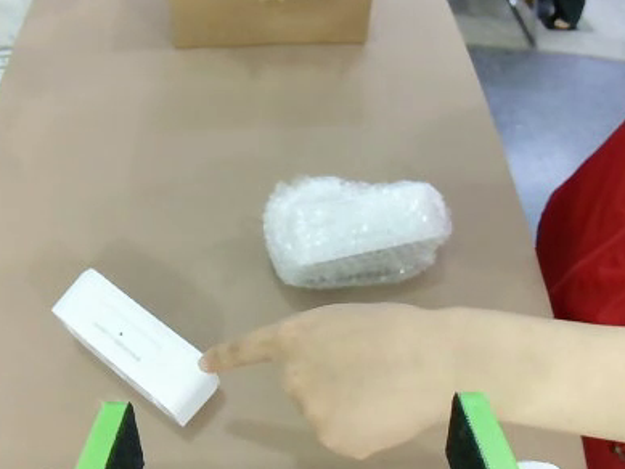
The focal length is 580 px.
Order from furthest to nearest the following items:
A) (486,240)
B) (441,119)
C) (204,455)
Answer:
(441,119)
(486,240)
(204,455)

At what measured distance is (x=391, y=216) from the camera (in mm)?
474

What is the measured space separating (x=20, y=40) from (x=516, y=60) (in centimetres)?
189.1

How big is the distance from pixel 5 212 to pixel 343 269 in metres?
0.351

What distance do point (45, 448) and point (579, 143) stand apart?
1946mm

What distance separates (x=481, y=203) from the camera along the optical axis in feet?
1.947

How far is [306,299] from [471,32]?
1.973m

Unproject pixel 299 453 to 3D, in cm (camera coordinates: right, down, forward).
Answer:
(-0.9, 17.5, 44.5)

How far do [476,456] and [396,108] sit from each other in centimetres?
58.0

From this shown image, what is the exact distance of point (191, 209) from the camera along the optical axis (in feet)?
1.848

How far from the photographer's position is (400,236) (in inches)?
18.56

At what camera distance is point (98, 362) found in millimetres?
473

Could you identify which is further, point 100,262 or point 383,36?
point 383,36

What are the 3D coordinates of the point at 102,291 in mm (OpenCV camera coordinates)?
(-163, 44, 432)

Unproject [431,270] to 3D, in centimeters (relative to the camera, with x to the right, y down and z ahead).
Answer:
(11.3, 3.4, 54.6)

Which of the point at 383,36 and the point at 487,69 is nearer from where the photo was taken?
the point at 383,36

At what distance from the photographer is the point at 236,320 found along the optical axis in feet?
1.656

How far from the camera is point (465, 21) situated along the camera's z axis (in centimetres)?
221.4

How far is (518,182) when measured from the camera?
1786mm

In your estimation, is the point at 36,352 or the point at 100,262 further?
the point at 100,262

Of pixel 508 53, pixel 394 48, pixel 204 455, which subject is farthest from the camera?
pixel 508 53

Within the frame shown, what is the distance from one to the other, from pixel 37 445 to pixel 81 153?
31.3 centimetres

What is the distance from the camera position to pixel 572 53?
2179mm
